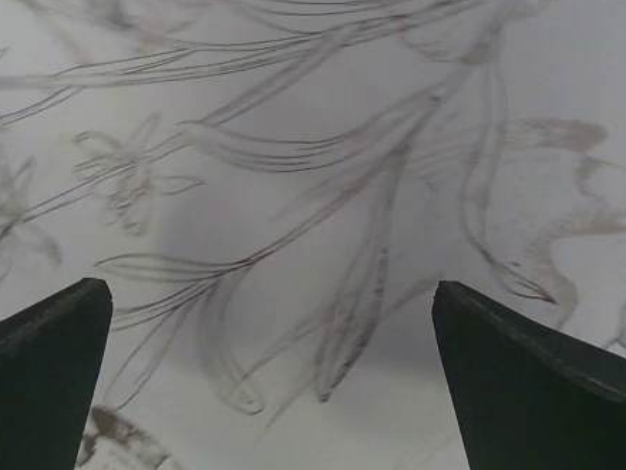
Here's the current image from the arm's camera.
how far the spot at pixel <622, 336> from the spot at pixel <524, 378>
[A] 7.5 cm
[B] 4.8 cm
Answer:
[A]
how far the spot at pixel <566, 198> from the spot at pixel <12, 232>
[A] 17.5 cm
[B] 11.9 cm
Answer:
[A]
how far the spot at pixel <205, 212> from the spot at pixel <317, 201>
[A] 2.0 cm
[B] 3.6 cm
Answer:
[B]
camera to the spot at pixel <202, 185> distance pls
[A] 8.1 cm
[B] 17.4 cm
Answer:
[B]
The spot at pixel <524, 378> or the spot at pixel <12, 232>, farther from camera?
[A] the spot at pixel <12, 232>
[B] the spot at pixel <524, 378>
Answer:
[A]
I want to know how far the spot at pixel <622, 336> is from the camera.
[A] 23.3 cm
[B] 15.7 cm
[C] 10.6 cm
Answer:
[B]
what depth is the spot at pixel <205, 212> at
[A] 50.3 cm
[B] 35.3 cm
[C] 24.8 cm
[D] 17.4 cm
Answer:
[D]
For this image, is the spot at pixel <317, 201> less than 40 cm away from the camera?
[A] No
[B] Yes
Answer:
[B]
